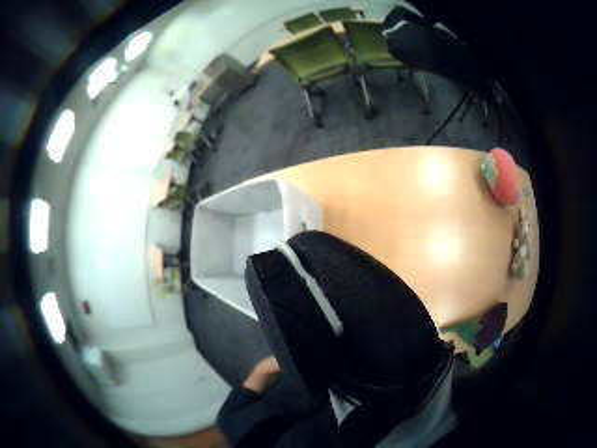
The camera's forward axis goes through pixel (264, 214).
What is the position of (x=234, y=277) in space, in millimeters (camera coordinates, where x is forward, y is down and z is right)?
(475, 220, -109)

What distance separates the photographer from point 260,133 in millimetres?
1773

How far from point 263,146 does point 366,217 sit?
166.1 cm

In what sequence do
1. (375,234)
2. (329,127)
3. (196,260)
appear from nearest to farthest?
(375,234) → (196,260) → (329,127)

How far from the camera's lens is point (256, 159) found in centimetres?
172.3

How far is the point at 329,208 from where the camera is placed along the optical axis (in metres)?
0.34

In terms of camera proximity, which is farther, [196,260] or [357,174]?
[196,260]

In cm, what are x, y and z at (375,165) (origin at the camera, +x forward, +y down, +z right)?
(27.7, -11.6, 26.0)

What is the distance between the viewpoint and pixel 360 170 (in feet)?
0.98

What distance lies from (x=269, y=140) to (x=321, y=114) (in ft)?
2.22

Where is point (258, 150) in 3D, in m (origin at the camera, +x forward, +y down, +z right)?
(1.735, -0.814, -0.086)

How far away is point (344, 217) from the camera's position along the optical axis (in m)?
0.31

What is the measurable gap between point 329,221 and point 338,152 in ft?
3.43

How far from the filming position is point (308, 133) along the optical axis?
4.292 feet

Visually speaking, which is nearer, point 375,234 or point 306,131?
point 375,234

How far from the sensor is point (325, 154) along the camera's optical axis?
116.8 cm

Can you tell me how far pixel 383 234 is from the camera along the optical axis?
25.0 centimetres

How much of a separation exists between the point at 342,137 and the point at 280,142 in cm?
68.0

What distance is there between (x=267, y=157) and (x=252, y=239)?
1.34 m

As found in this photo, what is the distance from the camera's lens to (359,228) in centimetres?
28.6

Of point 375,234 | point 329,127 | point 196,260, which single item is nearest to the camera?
point 375,234

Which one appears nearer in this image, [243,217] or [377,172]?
[377,172]

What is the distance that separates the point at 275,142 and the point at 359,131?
911 mm
